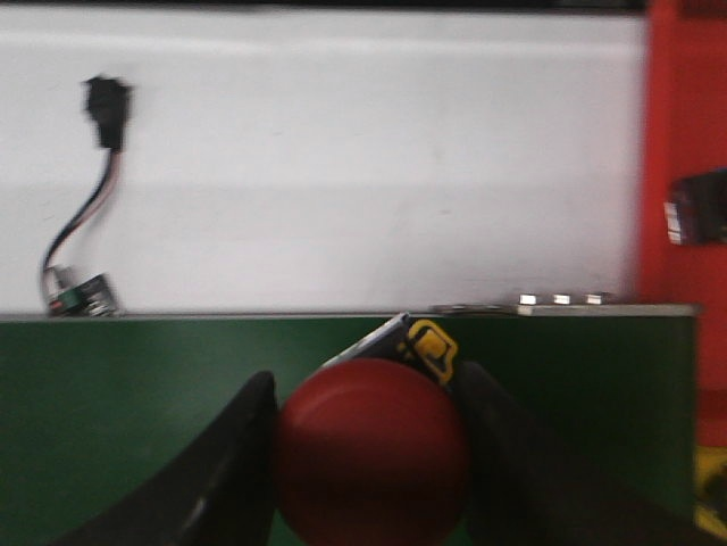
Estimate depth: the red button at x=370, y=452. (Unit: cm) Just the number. 9.0
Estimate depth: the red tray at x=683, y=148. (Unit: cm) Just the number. 30.9
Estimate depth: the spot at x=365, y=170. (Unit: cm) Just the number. 32.0
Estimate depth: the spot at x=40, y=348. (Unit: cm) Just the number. 24.9
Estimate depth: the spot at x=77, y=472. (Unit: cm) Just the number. 24.4
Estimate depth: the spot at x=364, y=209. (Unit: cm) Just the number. 31.8
